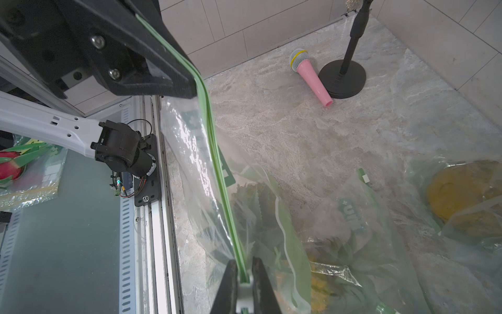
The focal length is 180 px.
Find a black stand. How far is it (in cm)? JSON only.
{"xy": [342, 79], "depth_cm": 45.9}
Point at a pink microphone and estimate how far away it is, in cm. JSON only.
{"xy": [312, 79], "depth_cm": 46.1}
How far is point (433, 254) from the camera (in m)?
0.305
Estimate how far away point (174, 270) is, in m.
0.391
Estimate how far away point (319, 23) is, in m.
0.623
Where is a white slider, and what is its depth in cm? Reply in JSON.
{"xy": [244, 290], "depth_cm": 7.5}
